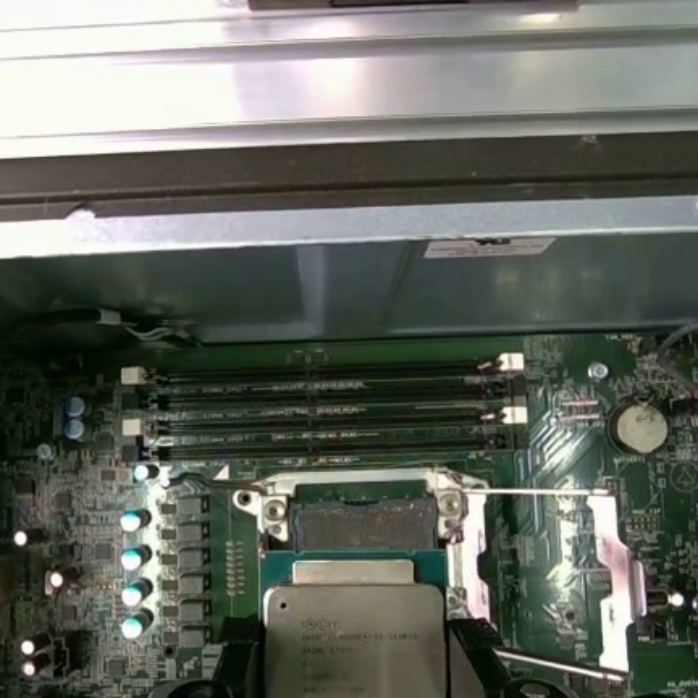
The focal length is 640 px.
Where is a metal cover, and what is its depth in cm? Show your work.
Pixel: (354, 653)
Edges: (265, 668), (445, 668)
Apparent span = 445 − 265 = 180 px
Physical span ≈ 4.2 cm
Depth = focal length × physical span ÷ apparent span = 640 × 4.2 ÷ 180 = 14.9 cm
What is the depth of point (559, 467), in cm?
26.0
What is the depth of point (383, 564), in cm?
15.6
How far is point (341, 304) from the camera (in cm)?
20.5
